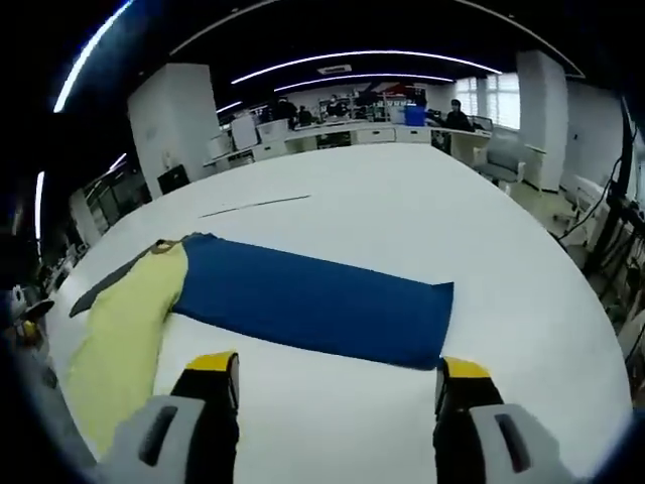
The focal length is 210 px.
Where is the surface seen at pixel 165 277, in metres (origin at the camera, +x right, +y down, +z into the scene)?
(-0.259, 0.030, 0.252)

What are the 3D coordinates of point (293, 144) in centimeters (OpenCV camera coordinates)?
(-47.7, -135.0, 224.3)

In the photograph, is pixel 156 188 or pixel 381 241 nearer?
pixel 381 241

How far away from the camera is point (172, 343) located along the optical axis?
0.17m

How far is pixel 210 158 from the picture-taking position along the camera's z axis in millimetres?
2101

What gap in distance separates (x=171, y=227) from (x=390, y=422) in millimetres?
627

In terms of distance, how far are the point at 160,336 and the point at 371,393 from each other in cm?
23.5

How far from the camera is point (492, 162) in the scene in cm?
166.2

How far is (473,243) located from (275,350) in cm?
25.6

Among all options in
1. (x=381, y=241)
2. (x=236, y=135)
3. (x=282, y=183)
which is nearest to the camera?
(x=381, y=241)

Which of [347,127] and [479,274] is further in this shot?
[347,127]

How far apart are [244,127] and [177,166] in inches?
37.27

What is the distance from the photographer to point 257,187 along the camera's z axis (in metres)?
0.55

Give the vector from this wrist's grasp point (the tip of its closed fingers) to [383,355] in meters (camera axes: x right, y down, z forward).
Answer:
(0.026, 0.017, 0.016)

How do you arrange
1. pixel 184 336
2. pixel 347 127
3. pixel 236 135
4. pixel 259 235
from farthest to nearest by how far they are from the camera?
1. pixel 347 127
2. pixel 236 135
3. pixel 259 235
4. pixel 184 336

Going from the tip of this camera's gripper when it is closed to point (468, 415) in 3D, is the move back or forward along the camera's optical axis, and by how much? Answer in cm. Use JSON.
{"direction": "back", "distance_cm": 7.9}

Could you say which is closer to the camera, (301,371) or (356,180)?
(301,371)

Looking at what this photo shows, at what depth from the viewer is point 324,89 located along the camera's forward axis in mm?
4400

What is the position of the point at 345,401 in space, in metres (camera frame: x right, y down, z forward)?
(0.008, 0.098, 0.121)

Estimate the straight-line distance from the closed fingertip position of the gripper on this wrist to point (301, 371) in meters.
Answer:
0.05

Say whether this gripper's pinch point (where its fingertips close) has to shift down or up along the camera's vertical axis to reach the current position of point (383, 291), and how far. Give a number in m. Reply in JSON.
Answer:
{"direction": "up", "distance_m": 0.024}

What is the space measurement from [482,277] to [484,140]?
2659 mm

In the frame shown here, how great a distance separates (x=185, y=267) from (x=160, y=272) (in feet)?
0.21

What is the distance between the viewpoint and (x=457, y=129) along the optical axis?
5.933ft

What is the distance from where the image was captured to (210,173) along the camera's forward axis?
239.7 cm

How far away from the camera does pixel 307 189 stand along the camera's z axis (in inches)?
17.99

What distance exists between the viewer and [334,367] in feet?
0.47
